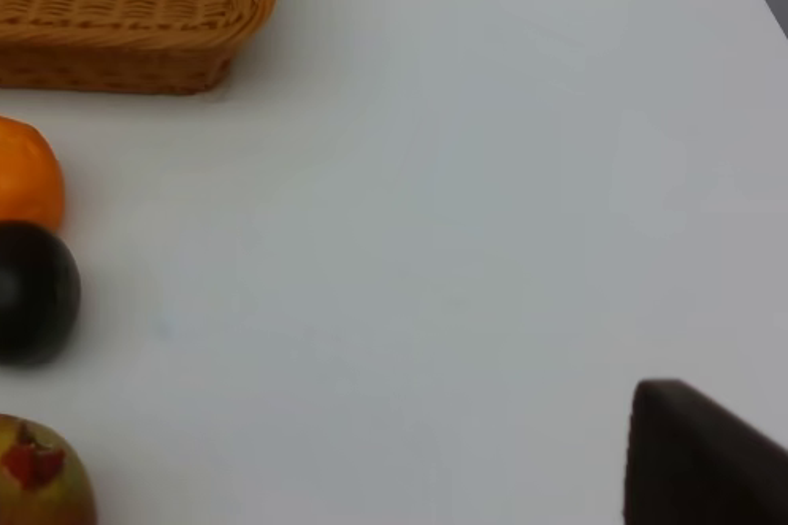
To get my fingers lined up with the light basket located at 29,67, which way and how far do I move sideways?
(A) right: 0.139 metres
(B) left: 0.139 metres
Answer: B
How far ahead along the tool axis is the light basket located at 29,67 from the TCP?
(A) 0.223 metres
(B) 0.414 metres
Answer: B
